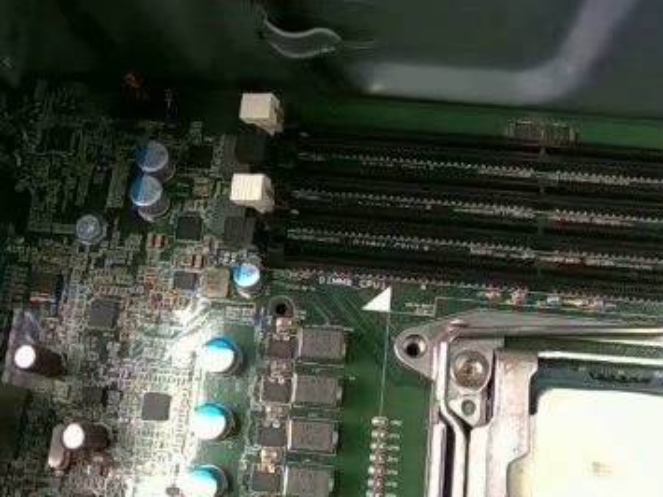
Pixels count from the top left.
**What distance is the surface at (613, 141) from the camera at (millimetres)?**
About 185 millimetres

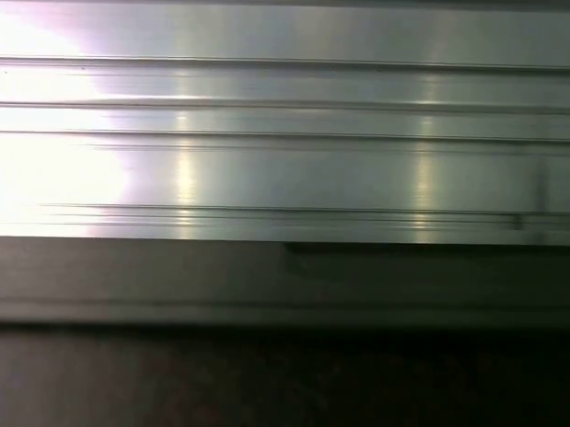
**What distance is the surface at (34, 126) from the camera at (millimetres)?**
About 206 millimetres

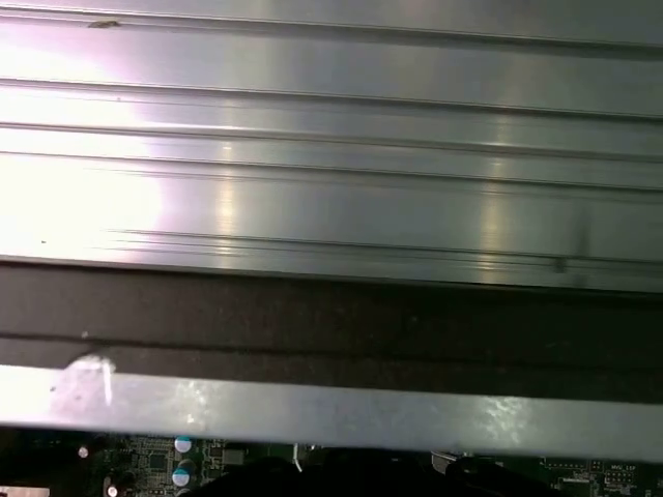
**What distance is the surface at (166, 157) from the camera at (millimetres)?**
About 233 millimetres

